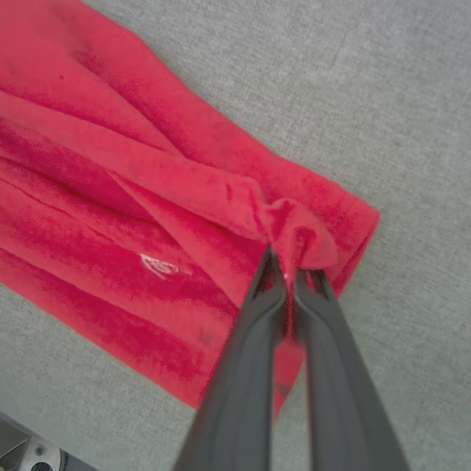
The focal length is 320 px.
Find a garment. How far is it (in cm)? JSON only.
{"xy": [64, 190], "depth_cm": 16.0}
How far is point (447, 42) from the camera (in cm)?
16.1
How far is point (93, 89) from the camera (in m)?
0.15
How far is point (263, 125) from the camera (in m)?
0.16
